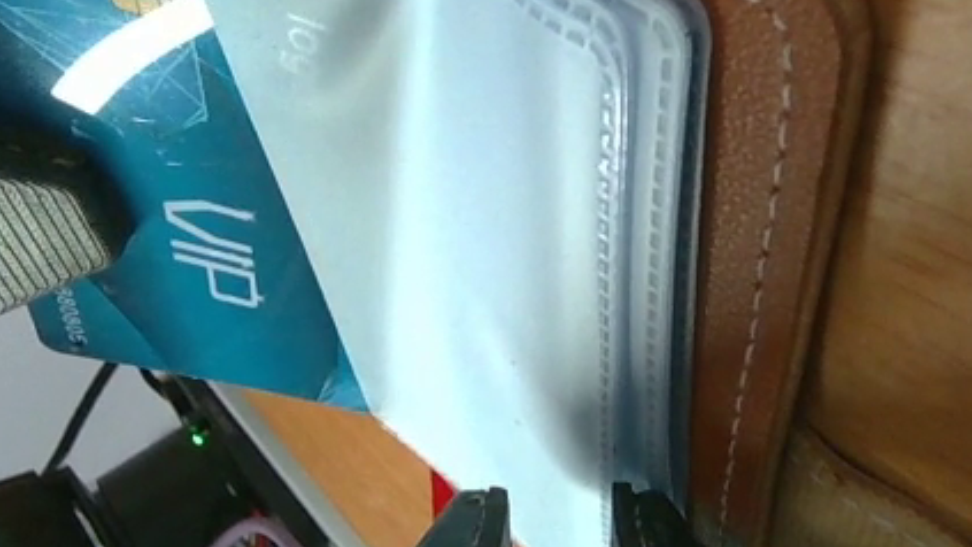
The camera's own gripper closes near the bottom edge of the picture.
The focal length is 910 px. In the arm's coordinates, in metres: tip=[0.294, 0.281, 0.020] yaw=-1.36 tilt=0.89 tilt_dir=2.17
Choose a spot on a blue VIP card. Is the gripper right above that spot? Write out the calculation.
Blue VIP card: pixel (65, 3)
Going straight down, the gripper lands at: (601, 504)
Offset right in the picture ≈ -0.064 m
Offset up in the picture ≈ 0.041 m
Picture right, in the arm's axes = (cos(yaw), sin(yaw)) = (cos(-1.36), sin(-1.36)) = (0.209, -0.978)
Picture up, in the arm's axes = (-sin(yaw), cos(yaw)) = (0.978, 0.209)
Move = offset right × picture right + offset up × picture up = -0.064 × (0.209, -0.978) + 0.041 × (0.978, 0.209) = (0.027, 0.071) m
Target = tip + move = (0.294, 0.281) + (0.027, 0.071) = (0.321, 0.352) m
Length of the move = √(0.027² + 0.071²) = 0.076 m
Lined up (within 0.02 m)? 0.076 ≥ 0.02, so no
